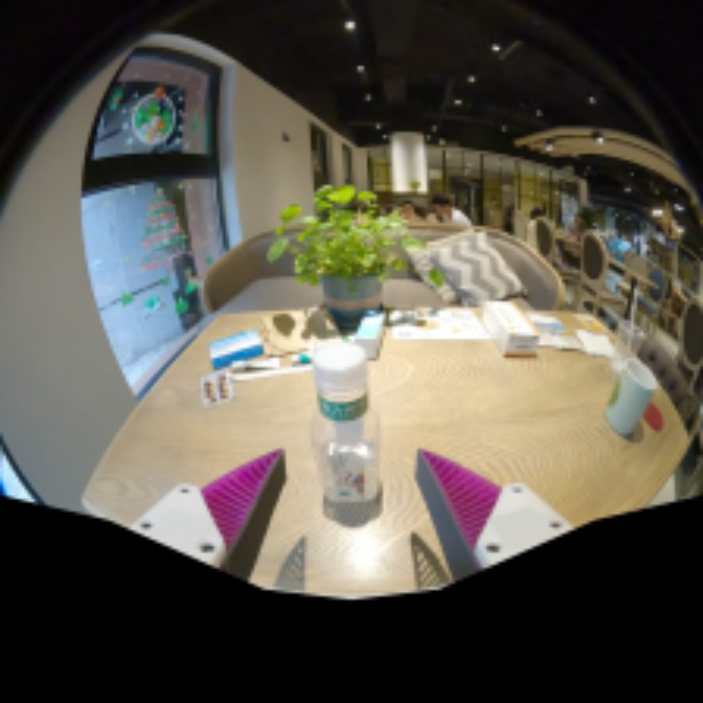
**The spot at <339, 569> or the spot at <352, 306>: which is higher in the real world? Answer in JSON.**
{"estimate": "spot at <352, 306>"}

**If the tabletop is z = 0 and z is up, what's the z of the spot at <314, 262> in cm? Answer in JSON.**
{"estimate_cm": 14.5}

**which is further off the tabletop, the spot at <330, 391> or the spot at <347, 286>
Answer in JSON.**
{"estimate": "spot at <330, 391>"}

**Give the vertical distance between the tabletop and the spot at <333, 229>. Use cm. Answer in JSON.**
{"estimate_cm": 20.6}

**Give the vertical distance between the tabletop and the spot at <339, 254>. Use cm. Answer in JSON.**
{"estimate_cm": 16.1}

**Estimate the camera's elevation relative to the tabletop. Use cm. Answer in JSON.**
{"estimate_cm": 26.2}

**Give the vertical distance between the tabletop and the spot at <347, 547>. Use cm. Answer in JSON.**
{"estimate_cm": 0.0}

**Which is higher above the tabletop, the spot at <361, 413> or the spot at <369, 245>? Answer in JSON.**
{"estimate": "spot at <369, 245>"}

